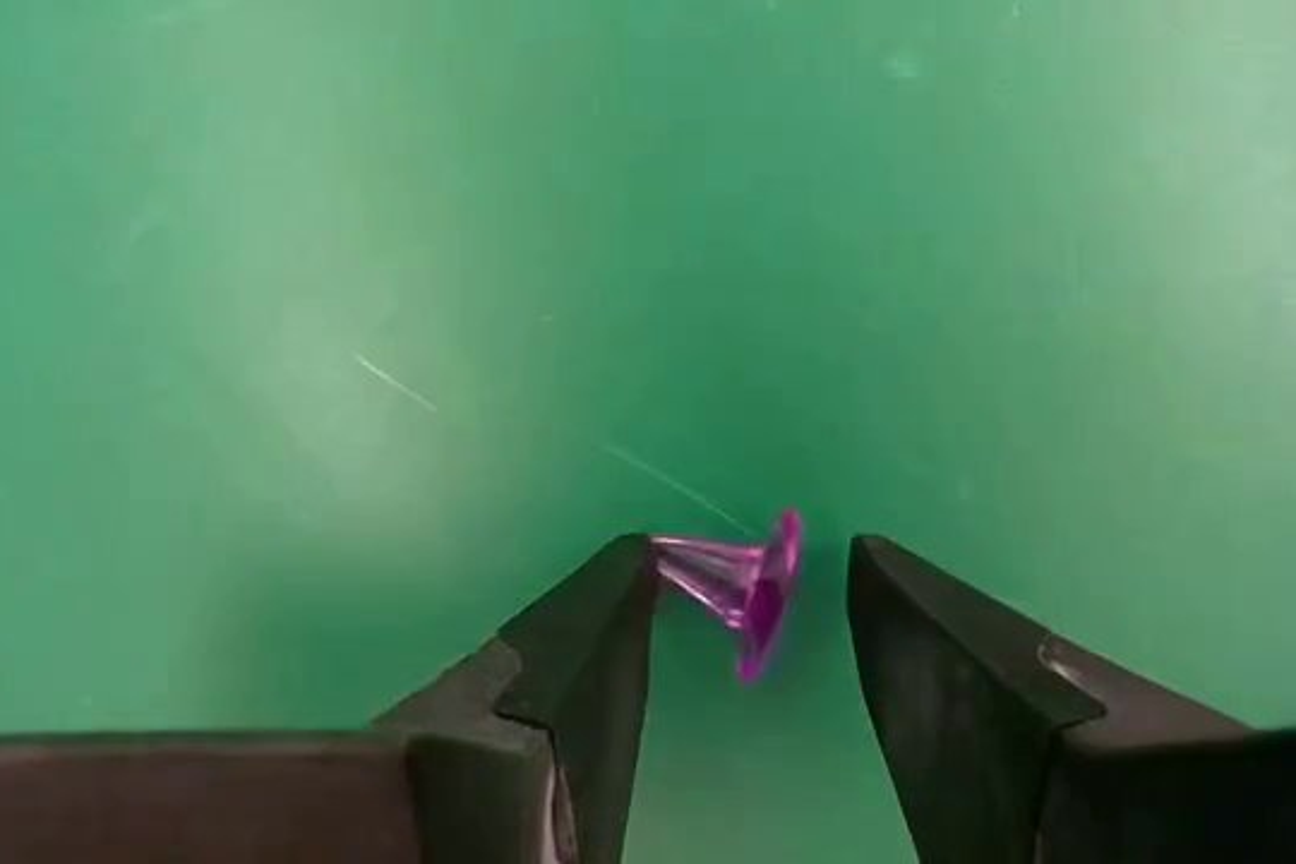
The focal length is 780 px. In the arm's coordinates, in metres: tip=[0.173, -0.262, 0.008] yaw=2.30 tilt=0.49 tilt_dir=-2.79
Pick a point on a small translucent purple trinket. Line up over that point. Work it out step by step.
Small translucent purple trinket: at (745, 589)
Spot straight below the gripper: (741, 572)
Error right in the picture ≈ 0.001 m
Error up in the picture ≈ -0.002 m
Picture right, in the arm's axes = (cos(yaw), sin(yaw)) = (cos(2.30), sin(2.30)) = (-0.666, 0.746)
Picture up, in the arm's axes = (-sin(yaw), cos(yaw)) = (-0.746, -0.666)
Move = error right × picture right + error up × picture up = 0.001 × (-0.666, 0.746) + (-0.002) × (-0.746, -0.666) = (0.001, 0.002) m
New position = tip + move = (0.173, -0.262) + (0.001, 0.002) = (0.174, -0.260) m
Distance to move = √(0.001² + 0.002²) = 0.002 m
Lined up to begin with (within 0.02 m)? 0.002 < 0.02, so yes
